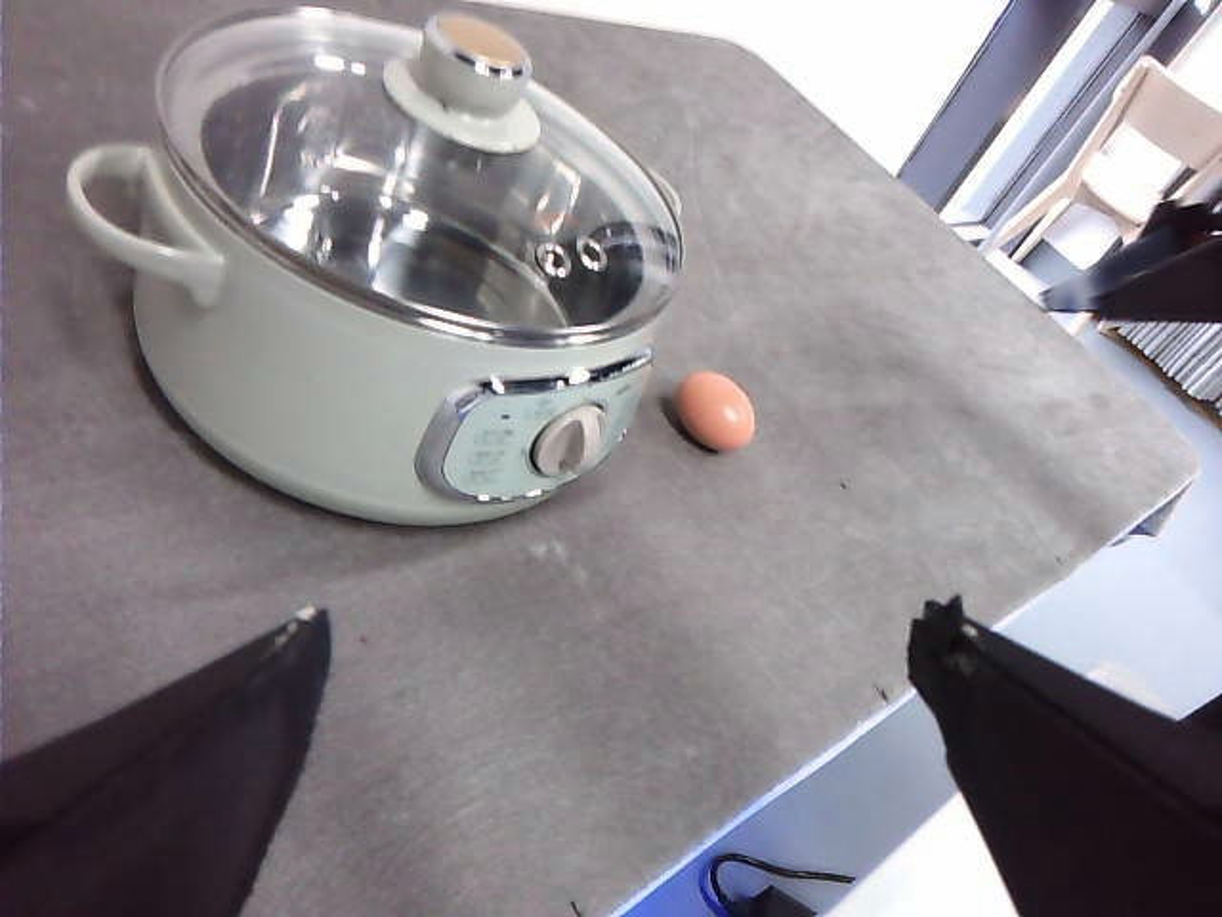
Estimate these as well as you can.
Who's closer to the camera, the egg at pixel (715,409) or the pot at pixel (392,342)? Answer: Looks like the pot.
